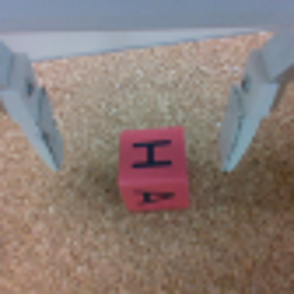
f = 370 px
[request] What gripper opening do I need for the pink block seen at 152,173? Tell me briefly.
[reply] The span of the pink block seen at 152,173 from edge to edge is 0.034m.
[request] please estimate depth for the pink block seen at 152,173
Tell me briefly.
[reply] The pink block seen at 152,173 sits 0.184m from the camera.
